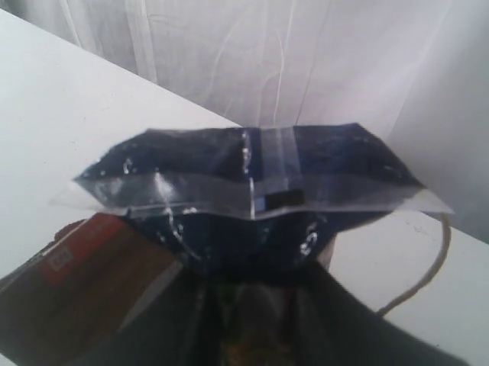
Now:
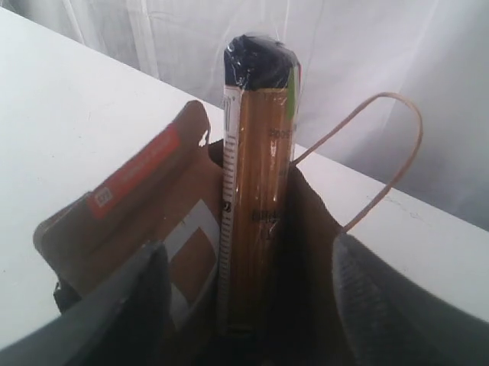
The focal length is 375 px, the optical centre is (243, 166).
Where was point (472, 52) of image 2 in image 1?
[481, 63]
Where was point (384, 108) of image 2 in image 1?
[389, 117]
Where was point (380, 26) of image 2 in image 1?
[386, 34]
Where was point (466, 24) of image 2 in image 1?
[476, 33]
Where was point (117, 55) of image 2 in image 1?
[114, 58]
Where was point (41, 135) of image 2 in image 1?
[34, 139]
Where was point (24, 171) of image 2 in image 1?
[14, 177]
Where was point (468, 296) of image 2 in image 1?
[475, 315]
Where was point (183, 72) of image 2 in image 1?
[182, 76]
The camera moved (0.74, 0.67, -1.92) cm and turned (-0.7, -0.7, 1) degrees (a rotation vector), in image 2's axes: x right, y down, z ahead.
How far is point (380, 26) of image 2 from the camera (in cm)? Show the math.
Match in image 1: (386, 34)
Lens distortion: small
Without the rotation = (386, 34) rotated by (0.7, 0.7, -1) degrees = (390, 26)
Shift in x = 390 - 380 = 10 px
Pixels from centre = 390 - 243 = 147 px
Depth = (focal length * move right - pixels from centre * move ahead) / shift = (375 * 0.74 - 147 * (-1.92)) / 10 = (277.5 - (-282.24)) / 10 = 559.74 / 10 = 56.0 cm
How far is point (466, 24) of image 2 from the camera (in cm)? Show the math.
Match in image 1: (476, 33)
Lens distortion: small
Without the rotation = (476, 33) rotated by (0.7, 0.7, -1) degrees = (481, 23)
Shift in x = 481 - 466 = 15 px
Pixels from centre = 481 - 243 = 238 px
Depth = (focal length * move right - pixels from centre * move ahead) / shift = (375 * 0.74 - 238 * (-1.92)) / 15 = (277.5 - (-456.96)) / 15 = 734.46 / 15 = 49.0 cm
